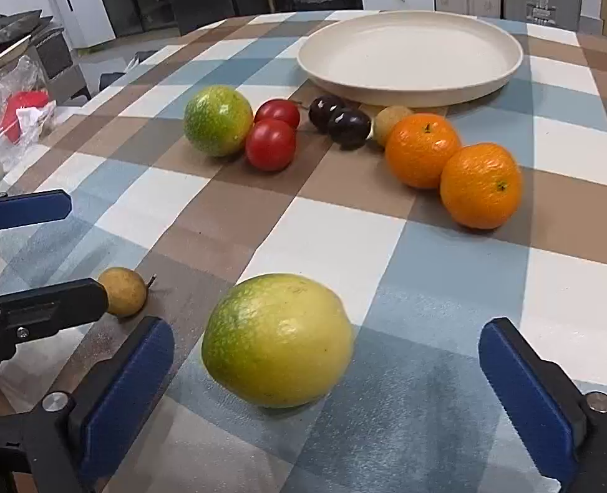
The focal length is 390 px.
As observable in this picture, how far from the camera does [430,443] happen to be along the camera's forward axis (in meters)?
0.141

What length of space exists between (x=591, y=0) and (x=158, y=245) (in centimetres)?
264.1

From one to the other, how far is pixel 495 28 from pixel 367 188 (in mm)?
274

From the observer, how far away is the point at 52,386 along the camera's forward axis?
19.2 centimetres

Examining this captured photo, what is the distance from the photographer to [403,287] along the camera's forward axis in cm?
19.6

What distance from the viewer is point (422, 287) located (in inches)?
7.61

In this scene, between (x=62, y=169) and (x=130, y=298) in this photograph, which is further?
(x=62, y=169)

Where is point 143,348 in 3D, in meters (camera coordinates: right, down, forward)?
(-0.046, 0.030, 0.101)

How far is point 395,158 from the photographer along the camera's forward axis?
22.6 cm

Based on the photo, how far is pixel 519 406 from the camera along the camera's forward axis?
8.3cm

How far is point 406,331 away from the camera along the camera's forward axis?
17.9cm

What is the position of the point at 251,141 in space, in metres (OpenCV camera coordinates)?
(-0.038, -0.075, 0.266)

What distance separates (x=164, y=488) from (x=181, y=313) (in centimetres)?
10.1

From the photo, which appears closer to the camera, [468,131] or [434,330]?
[434,330]

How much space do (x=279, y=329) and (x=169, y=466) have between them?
96mm

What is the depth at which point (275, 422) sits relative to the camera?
16.1 centimetres

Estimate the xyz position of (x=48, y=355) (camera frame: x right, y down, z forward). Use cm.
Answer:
(-17.1, 7.6, 20.8)

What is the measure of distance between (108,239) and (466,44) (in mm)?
413

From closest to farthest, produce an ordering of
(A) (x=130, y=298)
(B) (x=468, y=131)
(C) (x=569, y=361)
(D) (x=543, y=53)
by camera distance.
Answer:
(C) (x=569, y=361), (A) (x=130, y=298), (B) (x=468, y=131), (D) (x=543, y=53)

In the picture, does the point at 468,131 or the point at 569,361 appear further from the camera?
the point at 468,131

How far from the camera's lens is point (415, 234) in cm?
21.7

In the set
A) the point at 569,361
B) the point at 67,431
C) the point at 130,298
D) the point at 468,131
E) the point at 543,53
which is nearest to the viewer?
the point at 67,431

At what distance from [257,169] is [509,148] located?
19.3cm
